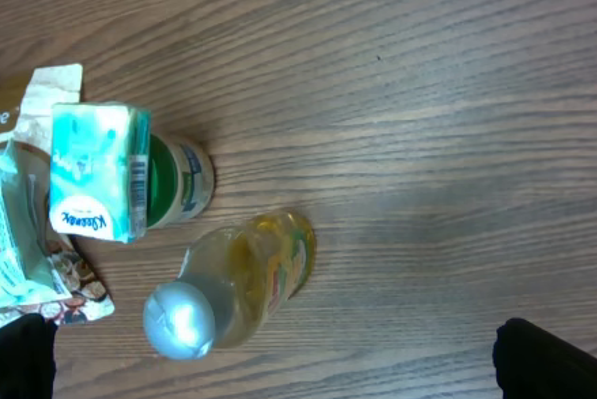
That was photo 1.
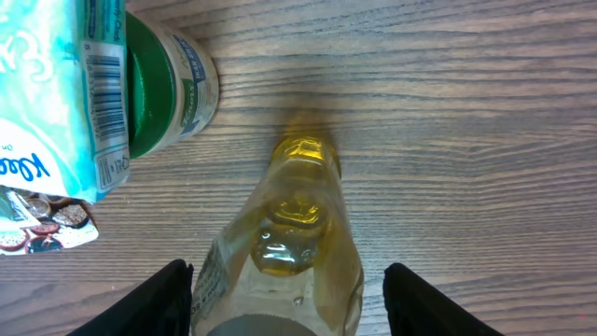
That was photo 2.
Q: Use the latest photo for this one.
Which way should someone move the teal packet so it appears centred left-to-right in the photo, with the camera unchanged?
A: Right.
